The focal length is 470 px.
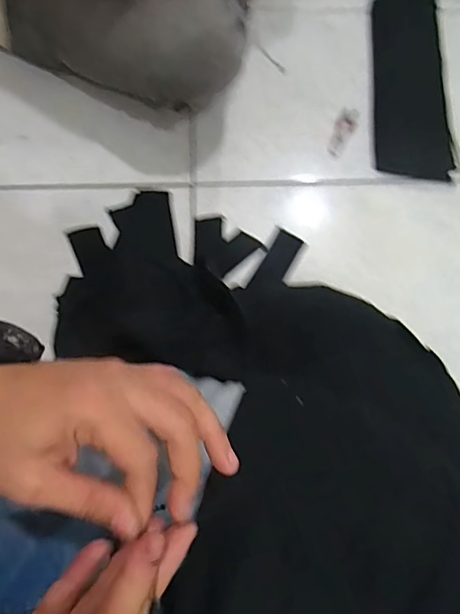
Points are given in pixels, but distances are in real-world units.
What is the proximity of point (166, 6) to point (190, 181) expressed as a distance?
219 mm

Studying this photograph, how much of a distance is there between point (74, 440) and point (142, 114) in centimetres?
60.8

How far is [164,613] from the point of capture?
346 mm

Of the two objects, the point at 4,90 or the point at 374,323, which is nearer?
the point at 374,323

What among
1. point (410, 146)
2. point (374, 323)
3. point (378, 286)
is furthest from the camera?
point (410, 146)

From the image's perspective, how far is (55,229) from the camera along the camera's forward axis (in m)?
0.63

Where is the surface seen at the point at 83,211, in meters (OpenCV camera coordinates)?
(-0.195, -0.127, 0.641)

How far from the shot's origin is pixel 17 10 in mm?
634

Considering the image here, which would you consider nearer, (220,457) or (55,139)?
(220,457)

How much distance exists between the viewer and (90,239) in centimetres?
62.4

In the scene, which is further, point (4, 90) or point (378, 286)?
point (4, 90)

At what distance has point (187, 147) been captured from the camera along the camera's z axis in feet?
2.28

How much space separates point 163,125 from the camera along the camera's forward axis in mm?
717

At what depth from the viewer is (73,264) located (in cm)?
60.1

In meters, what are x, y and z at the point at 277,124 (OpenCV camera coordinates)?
(0.071, -0.273, 0.708)

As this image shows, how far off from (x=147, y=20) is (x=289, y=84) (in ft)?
0.98

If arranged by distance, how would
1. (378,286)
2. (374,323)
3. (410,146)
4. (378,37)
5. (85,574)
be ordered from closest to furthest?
1. (85,574)
2. (374,323)
3. (378,286)
4. (410,146)
5. (378,37)

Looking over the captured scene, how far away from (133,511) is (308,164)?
564 millimetres

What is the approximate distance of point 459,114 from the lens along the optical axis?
703 mm

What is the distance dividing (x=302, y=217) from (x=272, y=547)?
1.363 ft

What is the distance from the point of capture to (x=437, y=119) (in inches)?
27.59

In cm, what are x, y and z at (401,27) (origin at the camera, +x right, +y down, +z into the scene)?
(28.3, -45.9, 77.7)

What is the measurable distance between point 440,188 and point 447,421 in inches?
14.18
